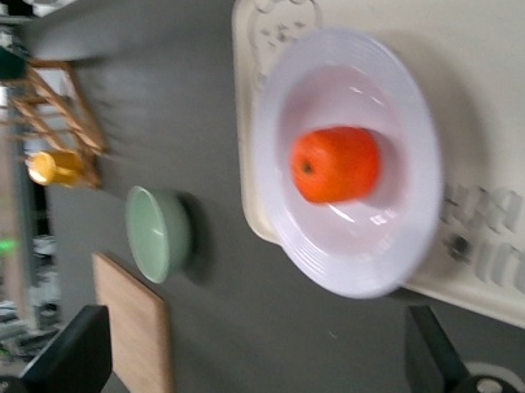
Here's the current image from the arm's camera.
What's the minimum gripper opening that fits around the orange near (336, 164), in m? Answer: 0.075 metres
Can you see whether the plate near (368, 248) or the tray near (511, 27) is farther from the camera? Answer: The plate
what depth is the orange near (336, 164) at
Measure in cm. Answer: 38.9 centimetres
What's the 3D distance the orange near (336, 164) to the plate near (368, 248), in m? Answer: 0.080 metres
